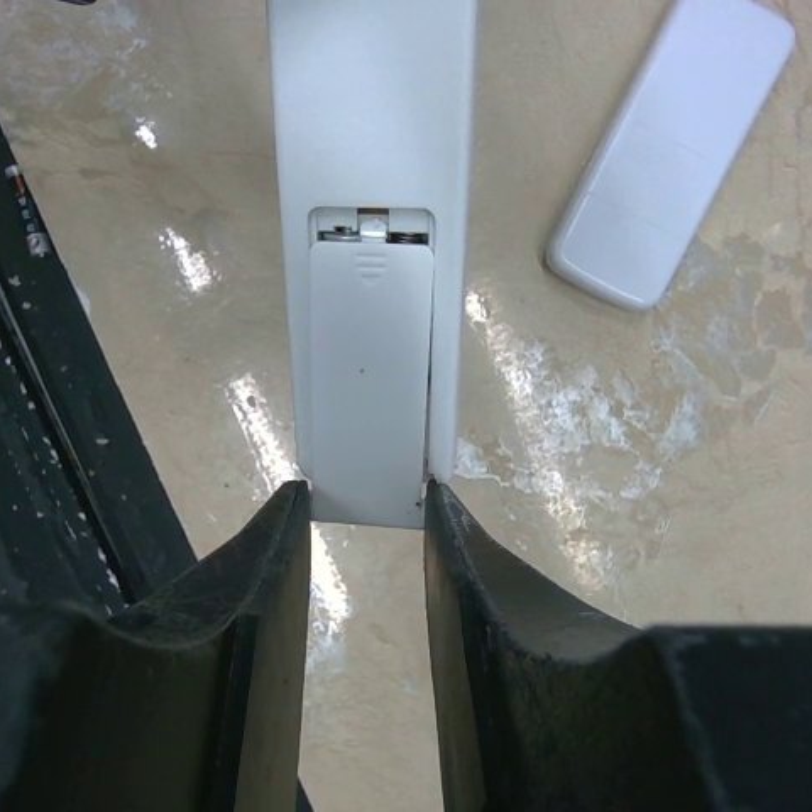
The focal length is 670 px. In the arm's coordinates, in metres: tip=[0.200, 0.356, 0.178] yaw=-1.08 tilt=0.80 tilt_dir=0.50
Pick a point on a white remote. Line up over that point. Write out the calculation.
White remote: pixel (663, 156)
Spot straight below the gripper: (369, 496)
Error right in the picture ≈ 0.121 m
Error up in the picture ≈ 0.118 m
Picture right, in the arm's axes = (cos(yaw), sin(yaw)) = (cos(-1.08), sin(-1.08)) = (0.471, -0.882)
Picture up, in the arm's axes = (-sin(yaw), cos(yaw)) = (0.882, 0.471)
Move = error right × picture right + error up × picture up = 0.121 × (0.471, -0.882) + 0.118 × (0.882, 0.471) = (0.161, -0.051) m
New position = tip + move = (0.200, 0.356) + (0.161, -0.051) = (0.361, 0.305) m
Distance to move = √(0.161² + (-0.051)²) = 0.169 m
Lined up to begin with (within 0.02 m)? 0.169 ≥ 0.02, so no
